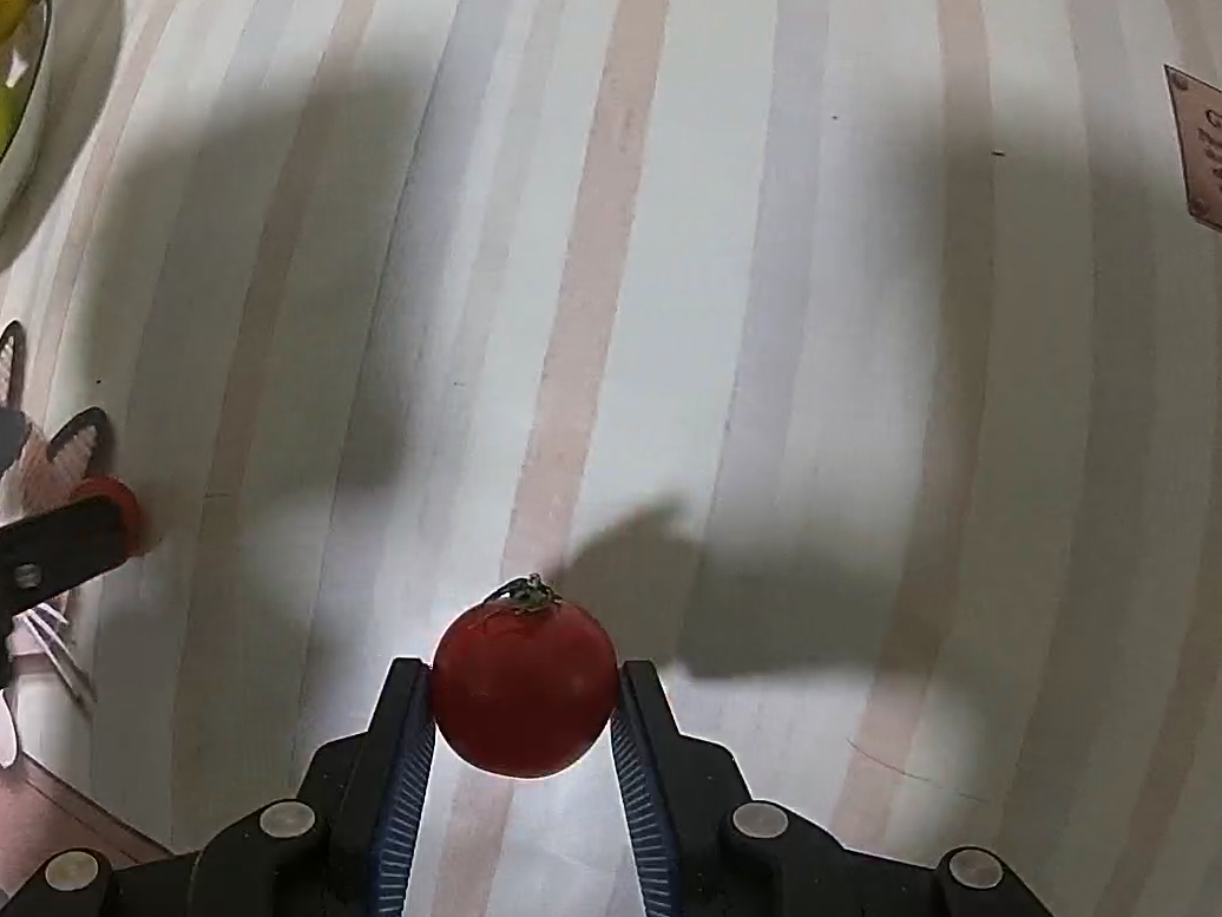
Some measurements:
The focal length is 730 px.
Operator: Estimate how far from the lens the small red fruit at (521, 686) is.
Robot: The camera is 11.0 centimeters from the small red fruit at (521, 686).
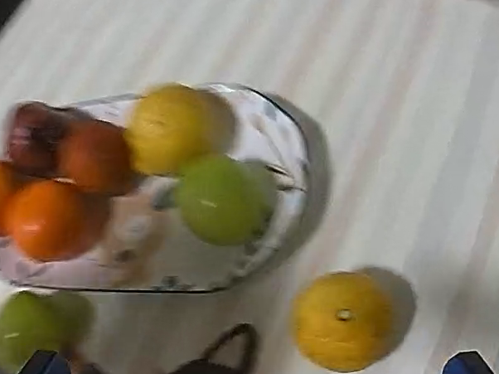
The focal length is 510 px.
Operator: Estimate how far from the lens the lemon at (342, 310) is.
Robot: The camera is 26.7 centimeters from the lemon at (342, 310).
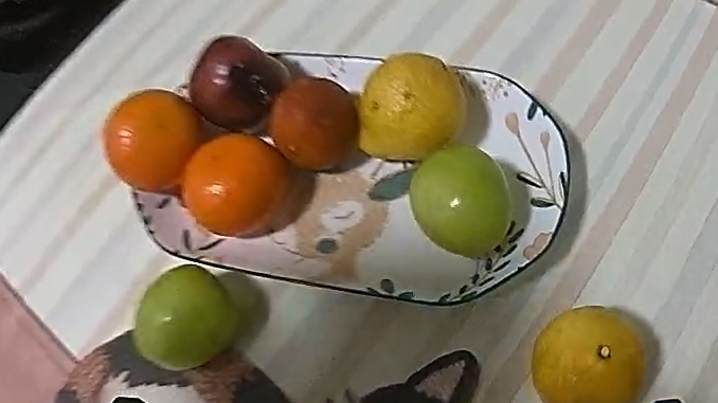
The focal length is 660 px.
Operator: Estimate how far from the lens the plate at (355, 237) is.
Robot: The camera is 38.9 centimeters from the plate at (355, 237).
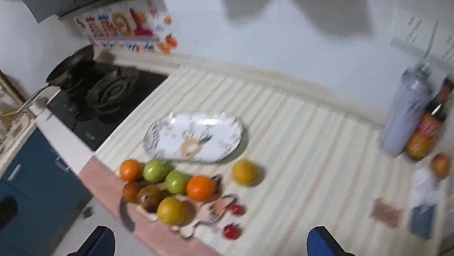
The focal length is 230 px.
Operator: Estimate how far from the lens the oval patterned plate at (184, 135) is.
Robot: The camera is 64.2 centimeters from the oval patterned plate at (184, 135).
